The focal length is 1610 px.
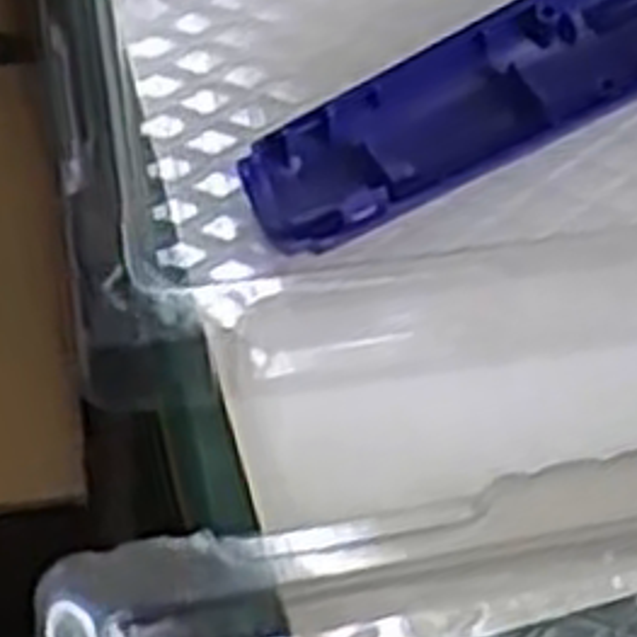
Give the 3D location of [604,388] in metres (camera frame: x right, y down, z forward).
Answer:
(0.065, 0.016, 0.370)

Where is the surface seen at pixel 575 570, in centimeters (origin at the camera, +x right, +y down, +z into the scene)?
(5.3, 5.1, 33.6)

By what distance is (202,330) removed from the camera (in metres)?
0.336

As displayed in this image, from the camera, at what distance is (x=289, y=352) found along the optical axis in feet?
1.167

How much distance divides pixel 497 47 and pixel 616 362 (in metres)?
0.080

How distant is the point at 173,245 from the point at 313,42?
0.223 feet

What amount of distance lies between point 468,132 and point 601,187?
34mm

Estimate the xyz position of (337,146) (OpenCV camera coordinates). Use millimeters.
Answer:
(5, -41, 377)

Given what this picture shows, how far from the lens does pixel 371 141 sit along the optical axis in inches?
14.84

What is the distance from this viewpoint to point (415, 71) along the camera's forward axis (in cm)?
37.8

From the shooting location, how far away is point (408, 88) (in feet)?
1.241

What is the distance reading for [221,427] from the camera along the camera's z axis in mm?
360

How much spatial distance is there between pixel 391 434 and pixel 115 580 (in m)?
0.085

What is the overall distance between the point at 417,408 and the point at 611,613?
2.44 inches

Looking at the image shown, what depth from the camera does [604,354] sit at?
37.0 cm

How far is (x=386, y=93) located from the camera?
37.8 cm

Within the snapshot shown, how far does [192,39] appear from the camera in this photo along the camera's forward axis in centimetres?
39.8

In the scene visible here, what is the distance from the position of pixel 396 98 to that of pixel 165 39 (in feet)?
0.206
